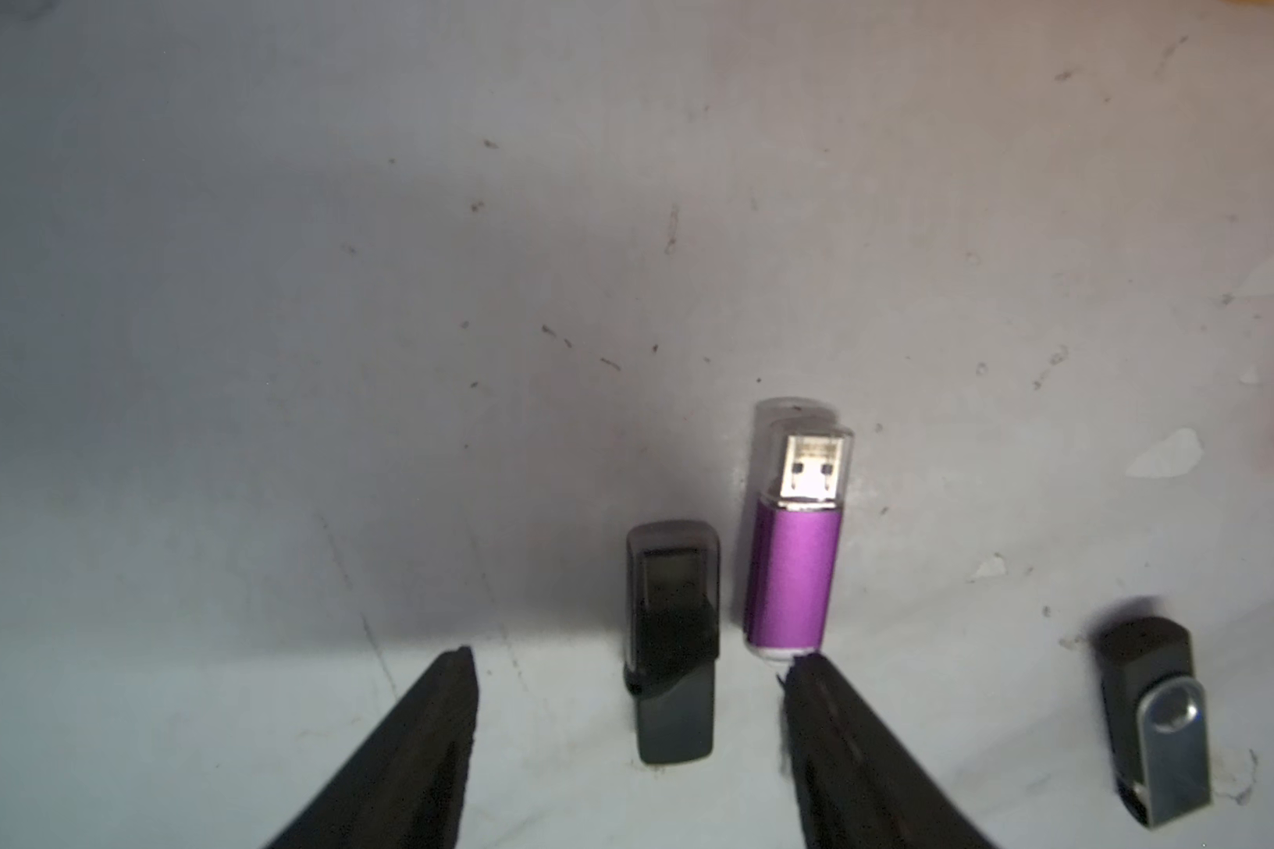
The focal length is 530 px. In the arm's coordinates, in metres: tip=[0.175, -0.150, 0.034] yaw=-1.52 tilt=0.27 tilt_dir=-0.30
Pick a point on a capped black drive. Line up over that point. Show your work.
Capped black drive: at (673, 640)
Going straight down, the gripper lands at: (633, 632)
Error right in the picture: about 0.008 m
Error up in the picture: about -0.001 m
Picture right, in the arm's axes = (cos(yaw), sin(yaw)) = (cos(-1.52), sin(-1.52)) = (0.051, -0.999)
Picture up, in the arm's axes = (-sin(yaw), cos(yaw)) = (0.999, 0.051)
Move = error right * picture right + error up * picture up = 0.008 * (0.051, -0.999) + (-0.001) * (0.999, 0.051) = (-0.001, -0.008) m
Goal = tip + move = (0.175, -0.150) + (-0.001, -0.008) = (0.174, -0.158) m
Distance to move = sqrt((-0.001)^2 + (-0.008)^2) = 0.008 m
Already lined up (within 0.02 m)? 0.008 < 0.02, so yes
